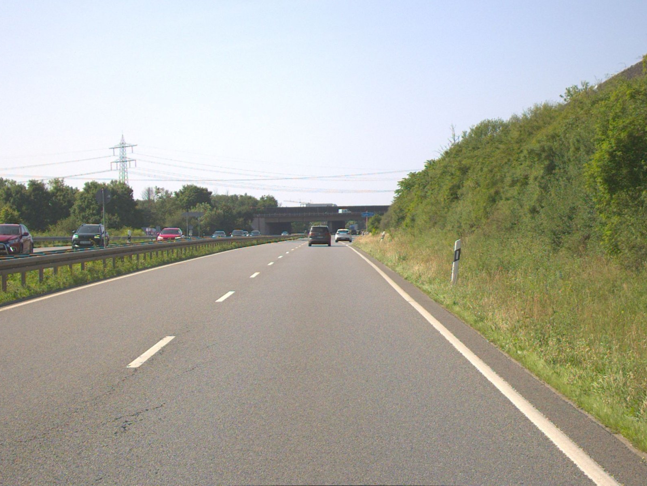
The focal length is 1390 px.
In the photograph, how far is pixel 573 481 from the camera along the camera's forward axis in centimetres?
812

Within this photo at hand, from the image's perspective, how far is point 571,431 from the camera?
998 cm

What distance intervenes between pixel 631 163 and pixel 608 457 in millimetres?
19036

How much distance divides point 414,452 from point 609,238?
21.5m

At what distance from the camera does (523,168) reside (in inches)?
2056

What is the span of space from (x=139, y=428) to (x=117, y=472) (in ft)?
6.14

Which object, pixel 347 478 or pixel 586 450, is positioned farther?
pixel 586 450

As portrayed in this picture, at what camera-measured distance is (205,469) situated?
27.9 feet

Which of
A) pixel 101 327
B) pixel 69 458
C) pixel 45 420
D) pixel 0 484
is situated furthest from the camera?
pixel 101 327

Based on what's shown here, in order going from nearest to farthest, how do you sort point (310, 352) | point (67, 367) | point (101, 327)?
point (67, 367) → point (310, 352) → point (101, 327)

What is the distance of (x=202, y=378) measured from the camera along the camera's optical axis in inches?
530

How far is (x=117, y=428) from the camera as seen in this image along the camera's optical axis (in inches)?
398

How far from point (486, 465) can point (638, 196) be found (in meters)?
20.4

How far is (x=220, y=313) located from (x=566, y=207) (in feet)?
56.4

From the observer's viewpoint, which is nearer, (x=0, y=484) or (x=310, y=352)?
(x=0, y=484)

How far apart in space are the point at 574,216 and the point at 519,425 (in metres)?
26.0

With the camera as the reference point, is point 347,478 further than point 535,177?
No

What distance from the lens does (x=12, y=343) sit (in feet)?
57.1

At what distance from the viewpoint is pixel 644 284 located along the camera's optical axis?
24363 mm

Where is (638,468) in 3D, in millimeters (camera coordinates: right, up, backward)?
(1933, -1371, -8481)

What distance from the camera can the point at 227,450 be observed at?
9.13 m

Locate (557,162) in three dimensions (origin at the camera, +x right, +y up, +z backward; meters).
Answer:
(6.86, 2.34, -40.54)

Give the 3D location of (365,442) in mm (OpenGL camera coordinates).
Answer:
(287, -1361, -9528)
